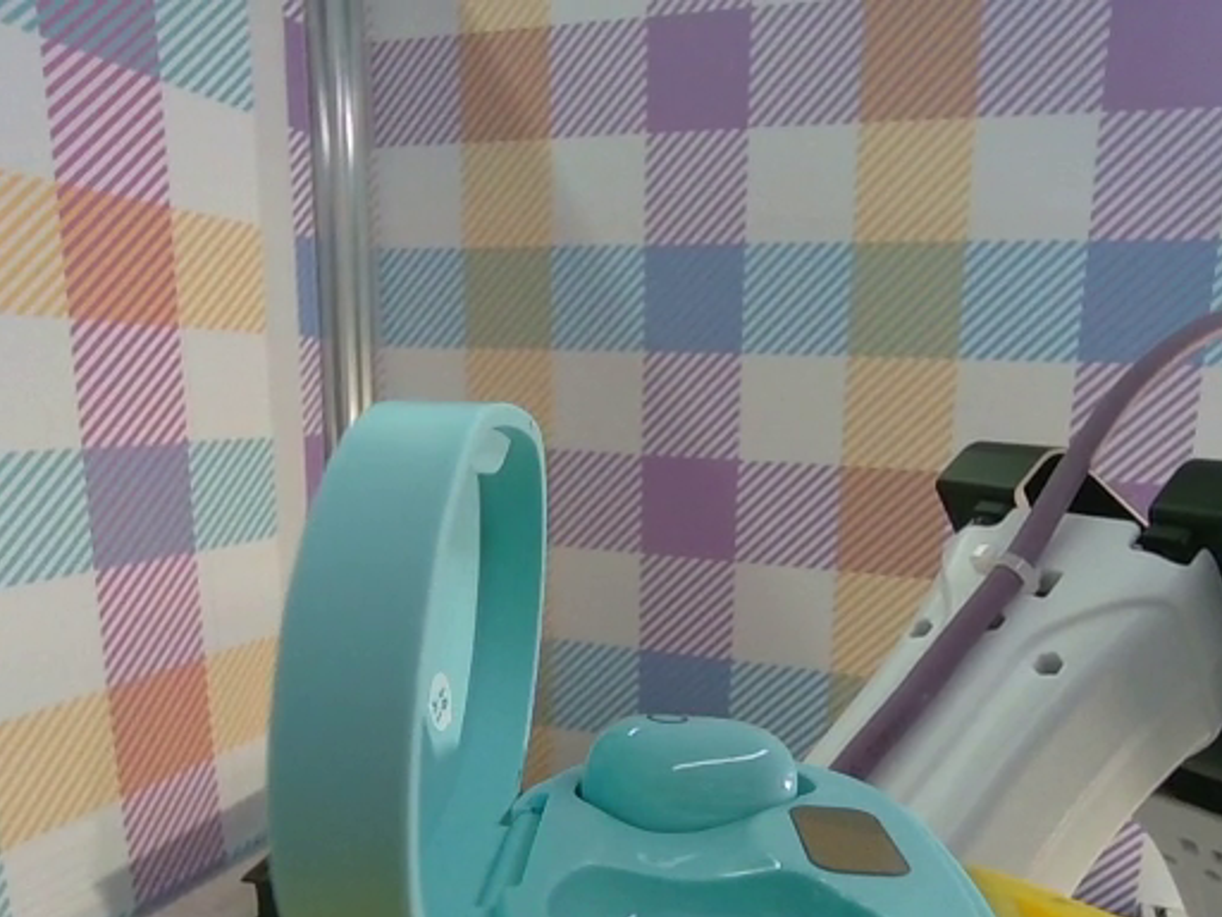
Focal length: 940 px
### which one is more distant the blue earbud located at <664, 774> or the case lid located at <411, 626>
the blue earbud

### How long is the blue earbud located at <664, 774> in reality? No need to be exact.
roughly 2 centimeters

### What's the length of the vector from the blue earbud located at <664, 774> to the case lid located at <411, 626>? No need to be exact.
roughly 4 centimeters

